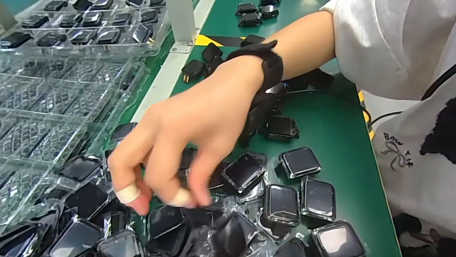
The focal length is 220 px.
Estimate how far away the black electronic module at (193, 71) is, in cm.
39.0
